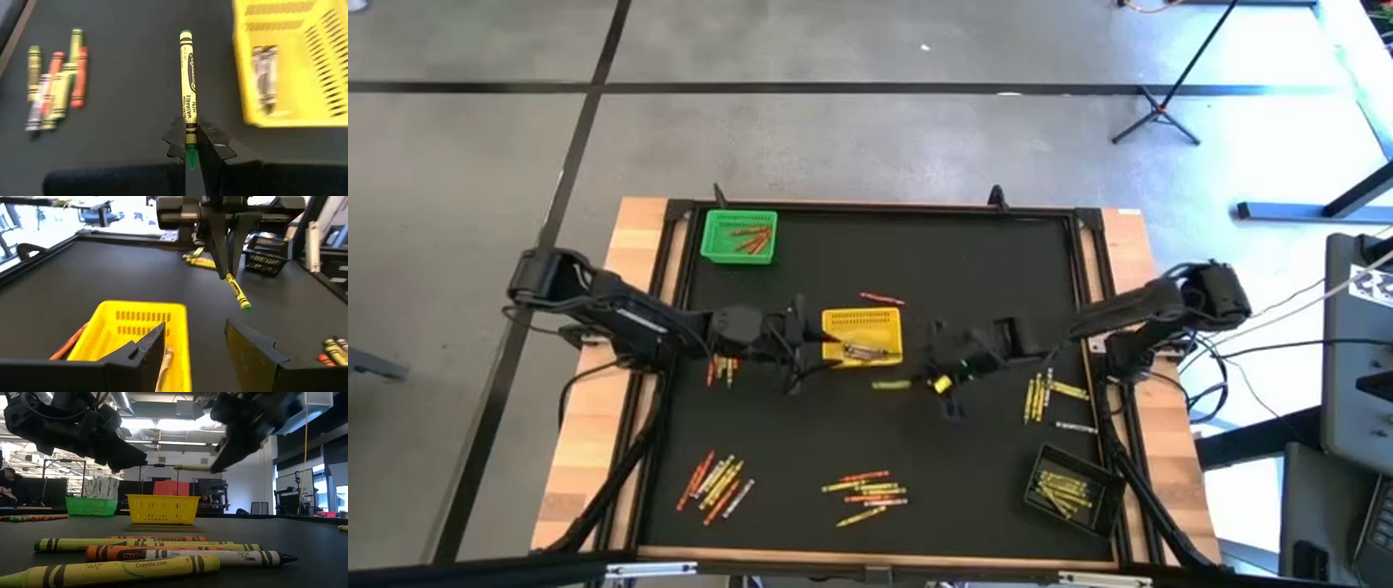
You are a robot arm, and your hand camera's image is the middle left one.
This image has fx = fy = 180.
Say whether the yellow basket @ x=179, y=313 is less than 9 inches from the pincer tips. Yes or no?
yes
